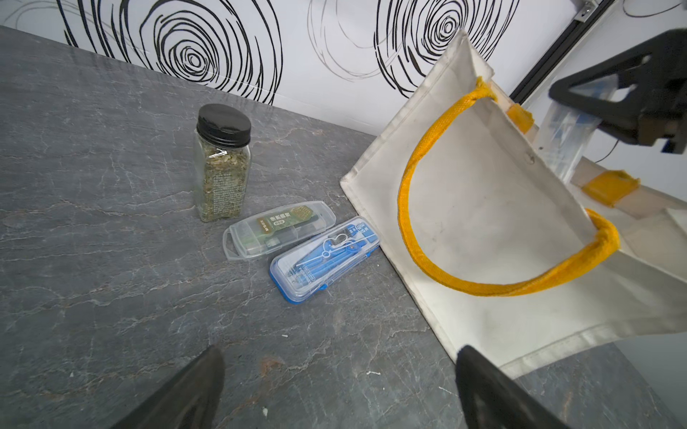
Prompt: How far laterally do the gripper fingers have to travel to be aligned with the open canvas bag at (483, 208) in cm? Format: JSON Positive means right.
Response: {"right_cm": 16.6}

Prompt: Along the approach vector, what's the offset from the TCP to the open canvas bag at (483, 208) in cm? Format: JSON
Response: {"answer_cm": 19.2}

